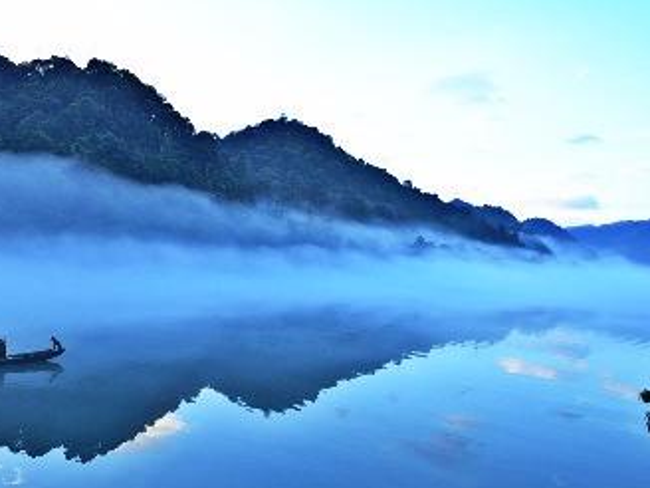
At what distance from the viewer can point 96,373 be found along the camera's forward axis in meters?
17.1

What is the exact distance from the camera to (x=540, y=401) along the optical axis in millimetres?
15915

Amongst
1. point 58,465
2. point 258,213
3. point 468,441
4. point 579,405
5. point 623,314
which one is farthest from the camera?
point 258,213

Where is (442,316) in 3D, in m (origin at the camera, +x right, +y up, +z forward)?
(6.99, -4.47, 38.48)

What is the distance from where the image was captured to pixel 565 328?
31.7m

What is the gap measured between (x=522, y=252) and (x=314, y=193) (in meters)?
17.9

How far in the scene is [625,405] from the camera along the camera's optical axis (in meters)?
16.0

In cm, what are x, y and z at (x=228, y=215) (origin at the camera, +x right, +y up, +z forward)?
(-711, 209, 4364)

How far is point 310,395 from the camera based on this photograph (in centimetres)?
1665

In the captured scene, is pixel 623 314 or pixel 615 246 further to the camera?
pixel 623 314

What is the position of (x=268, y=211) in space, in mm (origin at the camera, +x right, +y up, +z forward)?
(-4617, 2566, 47848)

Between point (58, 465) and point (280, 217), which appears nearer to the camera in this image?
point (58, 465)

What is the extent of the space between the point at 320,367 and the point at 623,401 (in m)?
8.93

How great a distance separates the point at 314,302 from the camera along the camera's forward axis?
44763 mm

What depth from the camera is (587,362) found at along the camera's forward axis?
21836 mm

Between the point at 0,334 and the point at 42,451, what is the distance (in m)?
11.9

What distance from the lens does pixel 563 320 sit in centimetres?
3525

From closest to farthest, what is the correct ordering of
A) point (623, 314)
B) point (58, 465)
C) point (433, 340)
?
point (58, 465) < point (433, 340) < point (623, 314)

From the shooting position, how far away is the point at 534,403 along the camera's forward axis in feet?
51.4

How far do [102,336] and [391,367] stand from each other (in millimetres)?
11807

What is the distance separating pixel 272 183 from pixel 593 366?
35389 mm

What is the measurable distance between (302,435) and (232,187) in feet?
114

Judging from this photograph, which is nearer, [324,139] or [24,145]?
[24,145]
